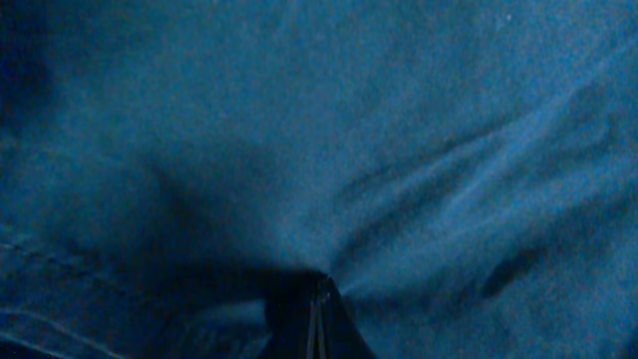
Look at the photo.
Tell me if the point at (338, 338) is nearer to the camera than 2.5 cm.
No
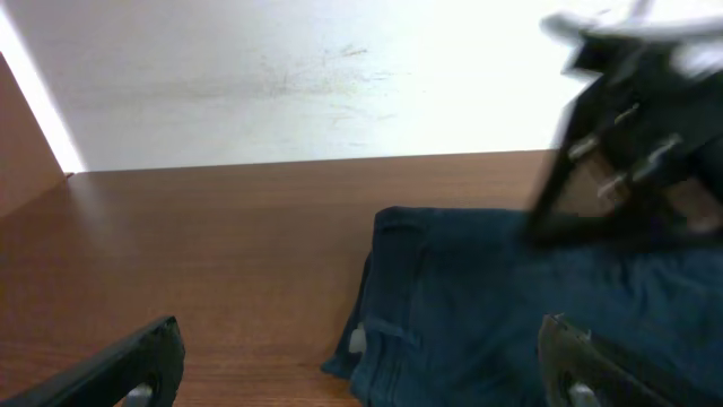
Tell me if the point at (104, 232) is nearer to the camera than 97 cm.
Yes
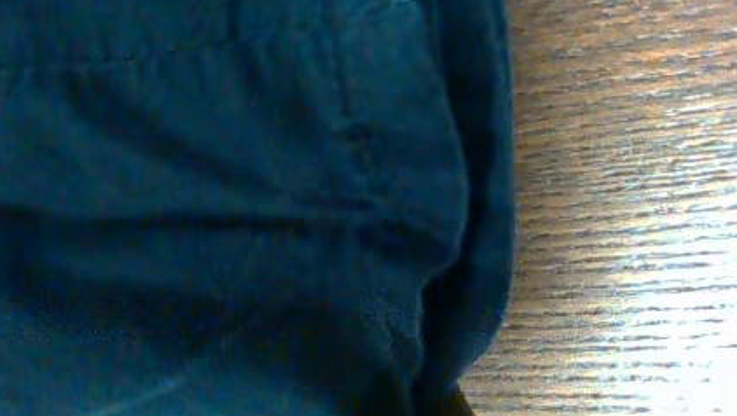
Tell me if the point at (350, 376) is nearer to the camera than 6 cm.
No
